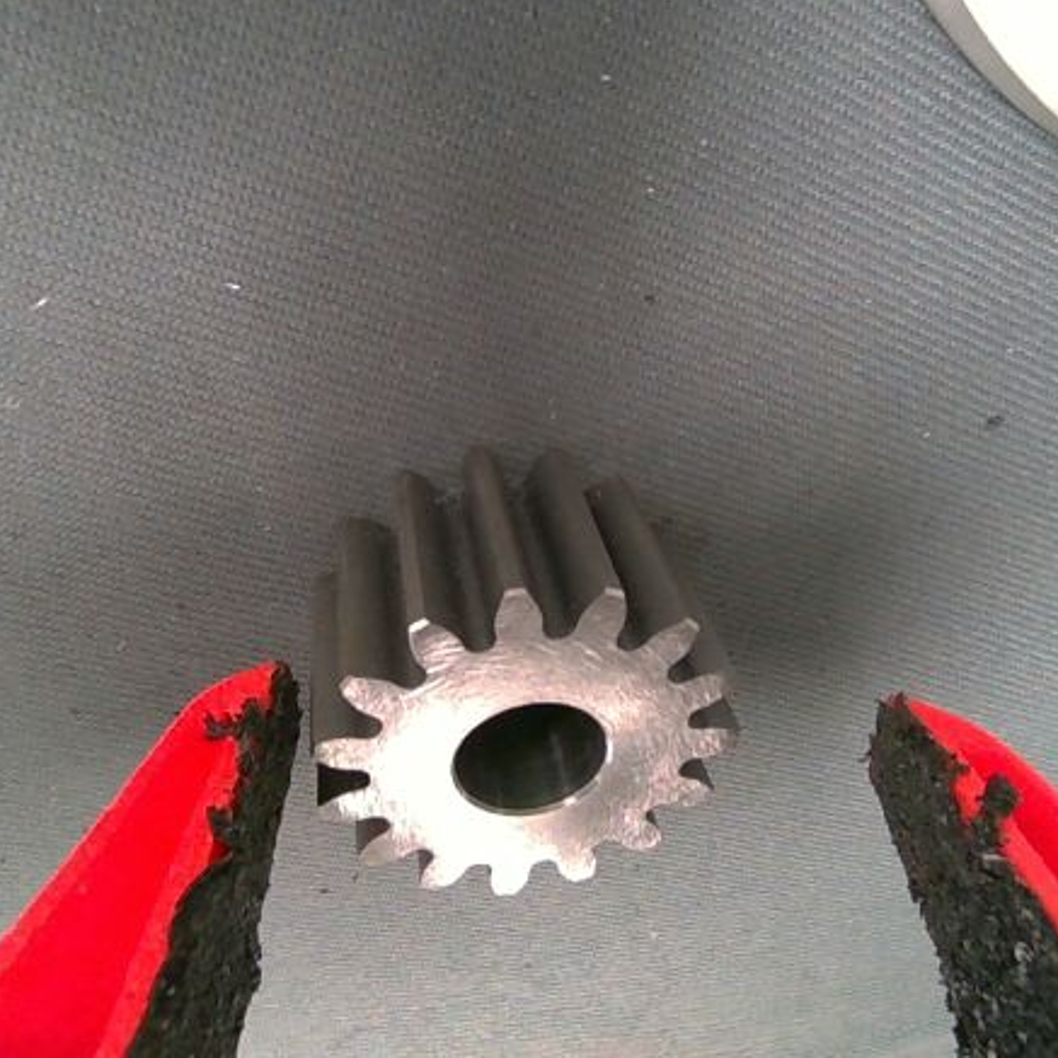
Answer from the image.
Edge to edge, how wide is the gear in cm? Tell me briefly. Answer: The gear: about 3.9 cm.
